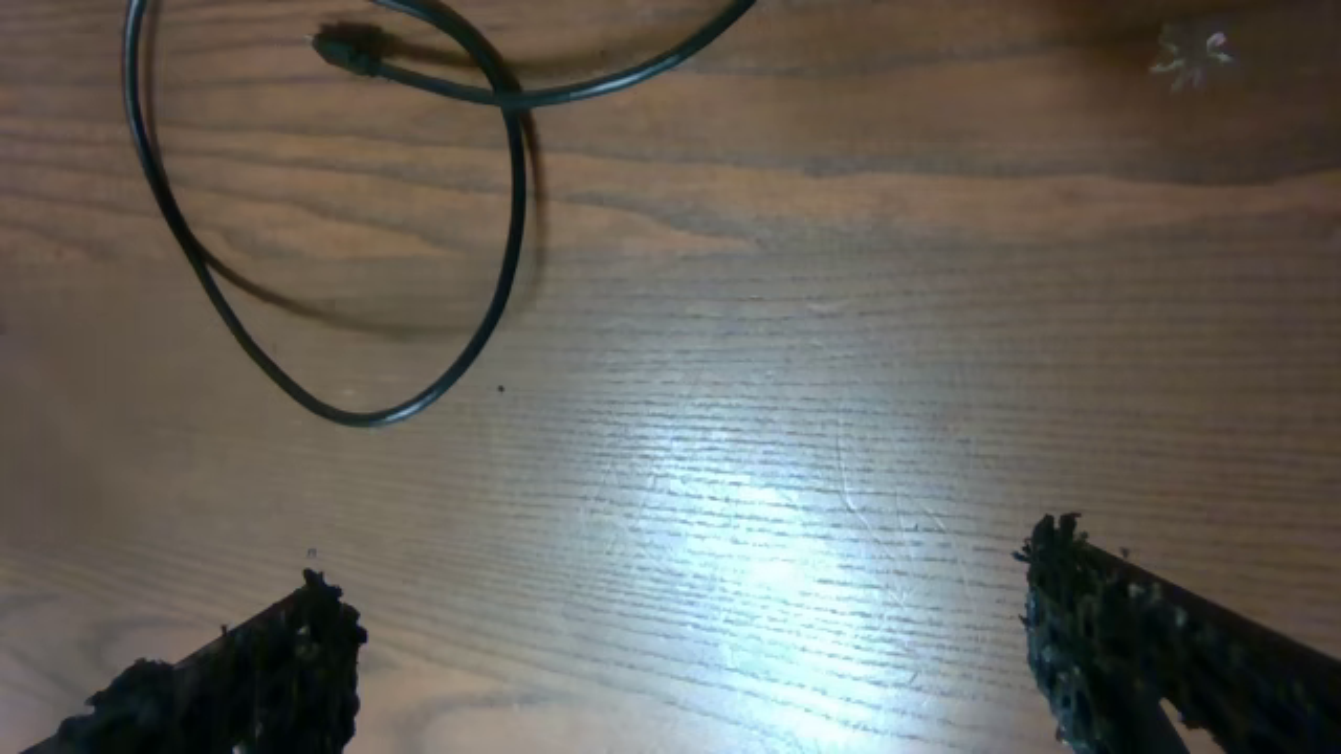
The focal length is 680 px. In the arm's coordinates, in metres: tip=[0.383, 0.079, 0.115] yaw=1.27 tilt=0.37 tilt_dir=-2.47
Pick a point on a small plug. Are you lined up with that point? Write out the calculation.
Small plug: pixel (346, 42)
Going straight down, the gripper lands at: (789, 400)
Offset right in the picture ≈ -0.147 m
Offset up in the picture ≈ 0.112 m
Picture right, in the arm's axes = (cos(yaw), sin(yaw)) = (cos(1.27), sin(1.27)) = (0.296, 0.955)
Picture up, in the arm's axes = (-sin(yaw), cos(yaw)) = (-0.955, 0.296)
Move = offset right × picture right + offset up × picture up = -0.147 × (0.296, 0.955) + 0.112 × (-0.955, 0.296) = (-0.150, -0.107) m
New position = tip + move = (0.383, 0.079) + (-0.150, -0.107) = (0.233, -0.028) m
Length of the move = √((-0.150)² + (-0.107)²) = 0.184 m
Lined up (within 0.02 m)? 0.184 ≥ 0.02, so no
